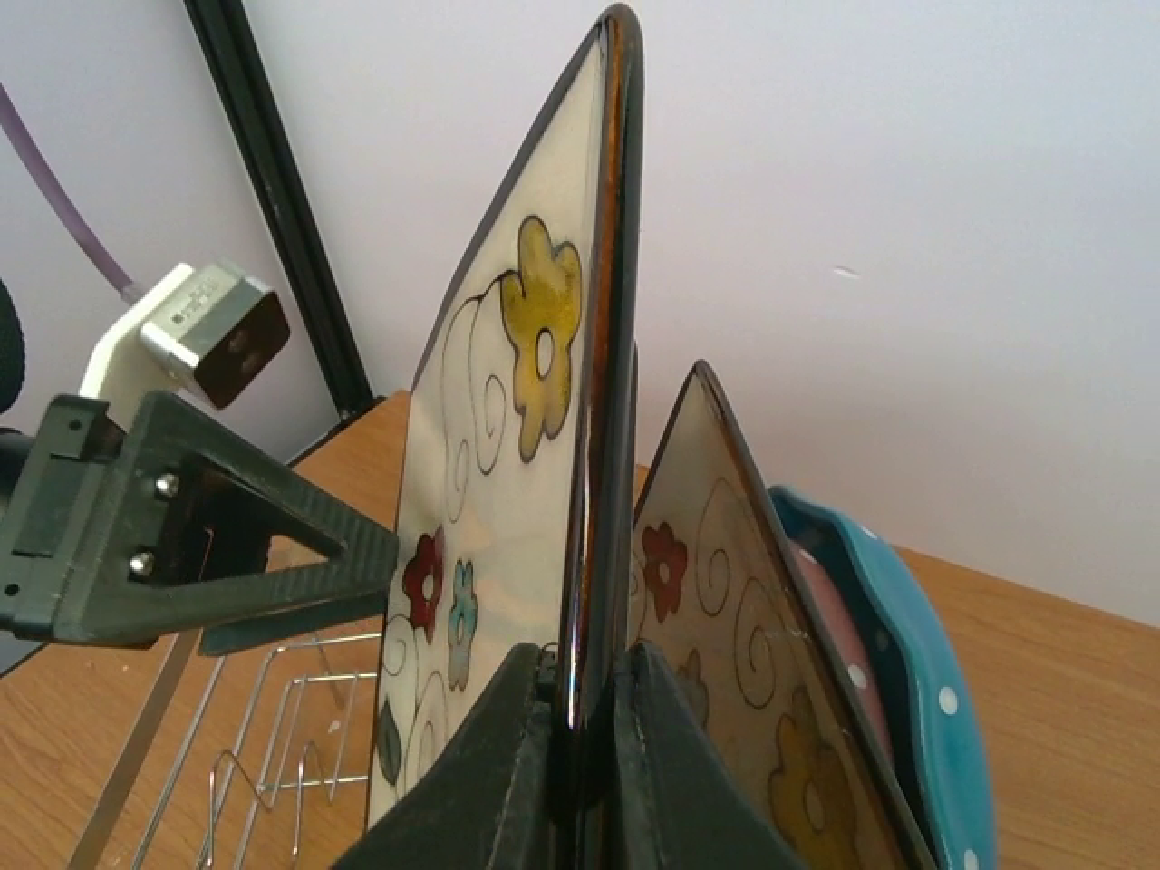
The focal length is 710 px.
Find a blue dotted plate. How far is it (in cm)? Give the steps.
Location: (898, 635)
Endpoints: (876, 681), (952, 647)
Size in pixels = √((952 - 876)² + (681 - 647)²) = 83 px
Physical size ≈ 2.3 cm
Distance from the camera = focal length × physical size / size in pixels = 710 × 2.3 / 83 = 19.7 cm
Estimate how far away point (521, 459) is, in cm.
13.7
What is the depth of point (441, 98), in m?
0.474
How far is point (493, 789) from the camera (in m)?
0.058
